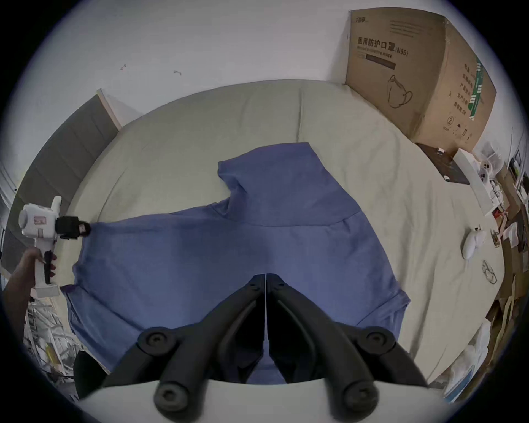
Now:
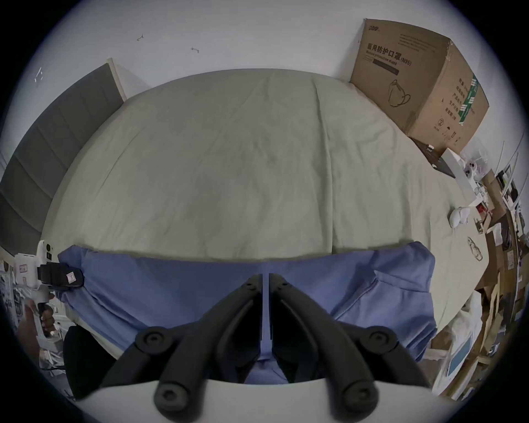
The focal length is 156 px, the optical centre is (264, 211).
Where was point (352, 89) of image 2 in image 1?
[347, 93]
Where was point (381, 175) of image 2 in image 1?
[373, 215]
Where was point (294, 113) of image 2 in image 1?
[268, 138]
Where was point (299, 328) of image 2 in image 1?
on the gripper
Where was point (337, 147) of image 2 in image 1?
[314, 183]
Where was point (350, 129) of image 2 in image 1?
[337, 151]
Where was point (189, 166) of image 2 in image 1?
[151, 223]
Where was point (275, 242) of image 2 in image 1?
hidden
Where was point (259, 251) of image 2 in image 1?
hidden
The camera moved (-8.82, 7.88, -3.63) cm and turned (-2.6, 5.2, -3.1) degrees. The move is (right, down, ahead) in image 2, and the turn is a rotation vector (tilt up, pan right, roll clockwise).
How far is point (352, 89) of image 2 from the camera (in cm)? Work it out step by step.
Same point in image 1: (347, 93)
Lens distortion: too large to triangulate
Depth ≈ 54.9 cm
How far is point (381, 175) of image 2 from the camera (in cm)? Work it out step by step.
Same point in image 1: (373, 215)
Lens distortion: too large to triangulate
Depth ≈ 25.4 cm
